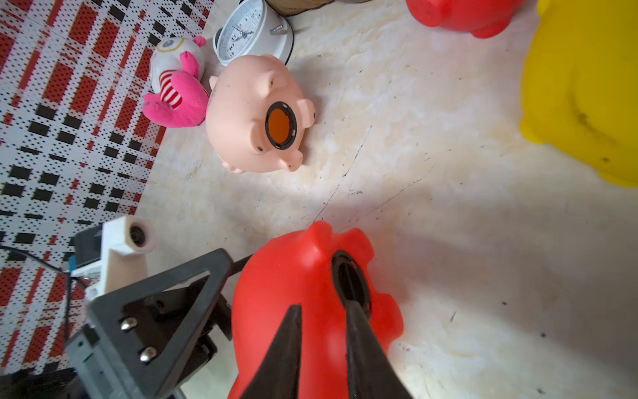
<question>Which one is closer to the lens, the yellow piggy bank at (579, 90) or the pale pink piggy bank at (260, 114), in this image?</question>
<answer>the yellow piggy bank</answer>
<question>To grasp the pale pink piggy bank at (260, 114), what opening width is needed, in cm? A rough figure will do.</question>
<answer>11cm</answer>
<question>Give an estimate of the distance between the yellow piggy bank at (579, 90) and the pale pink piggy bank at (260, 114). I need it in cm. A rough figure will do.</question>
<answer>21cm</answer>
